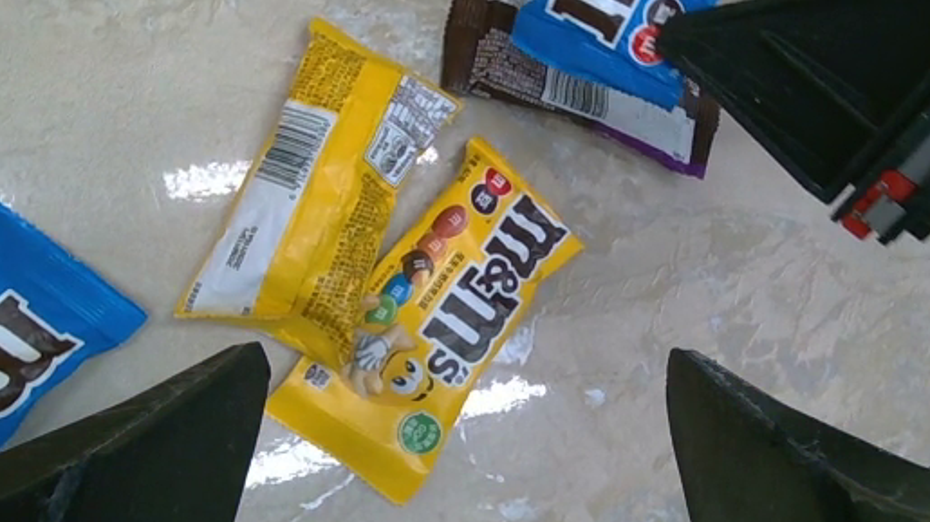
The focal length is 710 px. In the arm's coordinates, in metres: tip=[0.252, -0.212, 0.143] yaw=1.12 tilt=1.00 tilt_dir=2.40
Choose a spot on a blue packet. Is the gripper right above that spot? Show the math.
Blue packet: at (11, 313)
Spot straight below the gripper: (347, 343)
Offset right in the picture ≈ -0.102 m
Offset up in the picture ≈ 0.009 m
Picture right, in the arm's axes = (cos(yaw), sin(yaw)) = (cos(1.12), sin(1.12)) = (0.436, 0.900)
Picture up, in the arm's axes = (-sin(yaw), cos(yaw)) = (-0.900, 0.436)
Move = offset right · picture right + offset up · picture up = -0.102 · (0.436, 0.900) + 0.009 · (-0.900, 0.436) = (-0.053, -0.088) m
New position = tip + move = (0.252, -0.212) + (-0.053, -0.088) = (0.199, -0.300) m
Length of the move = √((-0.053)² + (-0.088)²) = 0.103 m
Lined up (within 0.02 m)? 0.103 ≥ 0.02, so no
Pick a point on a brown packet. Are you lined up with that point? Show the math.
Brown packet: at (484, 65)
Spot straight below the gripper: (347, 343)
Offset right in the picture ≈ 0.054 m
Offset up in the picture ≈ 0.111 m
Picture right, in the arm's axes = (cos(yaw), sin(yaw)) = (cos(1.12), sin(1.12)) = (0.436, 0.900)
Picture up, in the arm's axes = (-sin(yaw), cos(yaw)) = (-0.900, 0.436)
Move = offset right · picture right + offset up · picture up = 0.054 · (0.436, 0.900) + 0.111 · (-0.900, 0.436) = (-0.076, 0.097) m
New position = tip + move = (0.252, -0.212) + (-0.076, 0.097) = (0.176, -0.115) m
Length of the move = √((-0.076)² + 0.097²) = 0.123 m
Lined up (within 0.02 m)? 0.123 ≥ 0.02, so no
